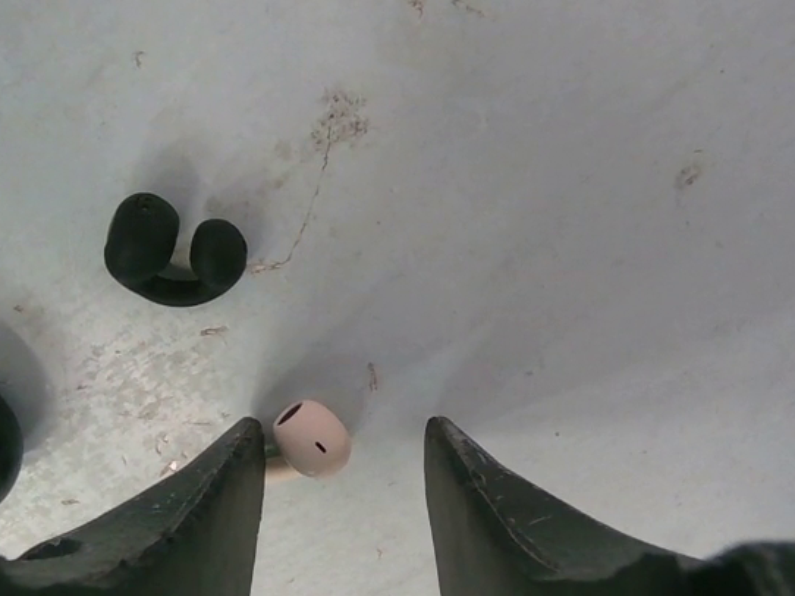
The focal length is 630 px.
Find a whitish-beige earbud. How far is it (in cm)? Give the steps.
Pixel: (310, 432)
Edge pixels: (305, 400), (310, 476)
Apparent span = √((310 - 305)² + (476 - 400)²) = 76 px
Real span ≈ 1.8 cm
Depth = focal length × real span / apparent span = 630 × 1.8 / 76 = 14.9 cm
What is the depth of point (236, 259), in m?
0.124
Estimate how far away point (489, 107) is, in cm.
12.0
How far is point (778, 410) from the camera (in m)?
0.152
